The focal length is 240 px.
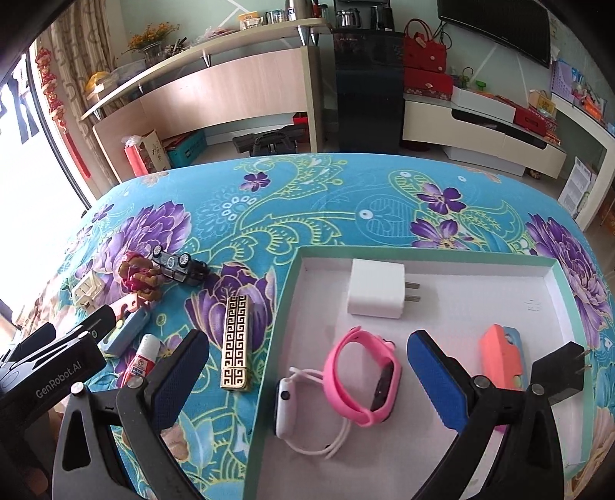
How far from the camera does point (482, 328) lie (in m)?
0.153

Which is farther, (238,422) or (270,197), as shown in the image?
(270,197)

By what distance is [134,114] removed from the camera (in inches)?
39.25

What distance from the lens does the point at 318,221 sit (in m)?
0.249

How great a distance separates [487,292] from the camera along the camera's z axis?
172mm

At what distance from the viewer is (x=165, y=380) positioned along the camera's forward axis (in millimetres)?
64

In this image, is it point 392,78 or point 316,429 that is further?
point 392,78

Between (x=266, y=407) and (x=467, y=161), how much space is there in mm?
1537

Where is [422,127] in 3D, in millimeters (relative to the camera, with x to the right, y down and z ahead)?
(594, -702, 953)

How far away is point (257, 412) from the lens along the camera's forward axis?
11.8 centimetres

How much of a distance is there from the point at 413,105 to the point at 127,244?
1.239 meters

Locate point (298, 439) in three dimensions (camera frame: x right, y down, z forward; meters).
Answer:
(-0.005, 0.117, 0.126)

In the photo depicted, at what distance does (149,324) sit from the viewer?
194 millimetres

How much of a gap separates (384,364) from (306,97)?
88.6cm

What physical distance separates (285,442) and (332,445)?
3.1cm

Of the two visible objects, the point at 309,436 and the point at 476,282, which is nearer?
the point at 309,436

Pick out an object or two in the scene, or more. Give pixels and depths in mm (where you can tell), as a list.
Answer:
- white tray (442, 256): 179 mm
- white watch (286, 404): 116 mm
- black plug (561, 371)
- pink watch (363, 375): 151 mm
- gold patterned bar (235, 342): 167 mm
- white charger (377, 287): 165 mm

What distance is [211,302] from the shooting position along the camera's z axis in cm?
20.7
